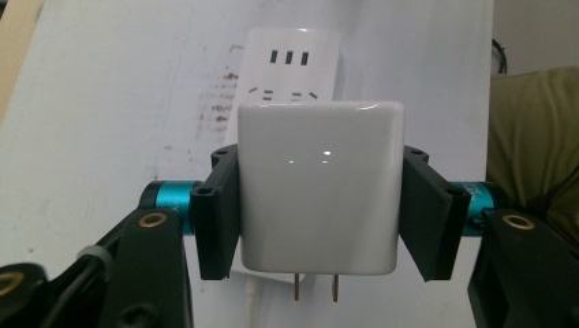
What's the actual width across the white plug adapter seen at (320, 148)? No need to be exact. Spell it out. five centimetres
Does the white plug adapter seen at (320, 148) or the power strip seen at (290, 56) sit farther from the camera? the power strip
